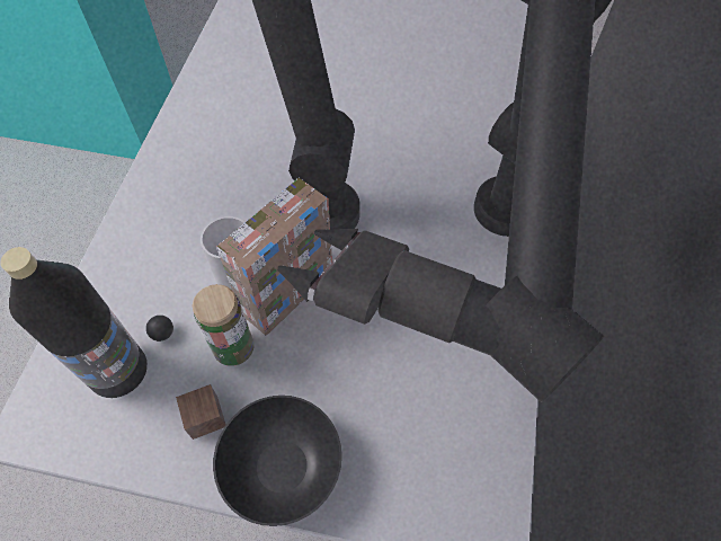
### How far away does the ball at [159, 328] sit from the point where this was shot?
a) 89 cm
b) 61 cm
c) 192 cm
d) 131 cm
a)

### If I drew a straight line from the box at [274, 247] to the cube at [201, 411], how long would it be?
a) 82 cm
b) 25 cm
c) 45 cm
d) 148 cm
b)

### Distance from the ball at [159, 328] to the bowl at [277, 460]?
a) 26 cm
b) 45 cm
a)

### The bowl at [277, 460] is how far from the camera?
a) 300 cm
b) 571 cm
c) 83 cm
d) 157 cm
c)

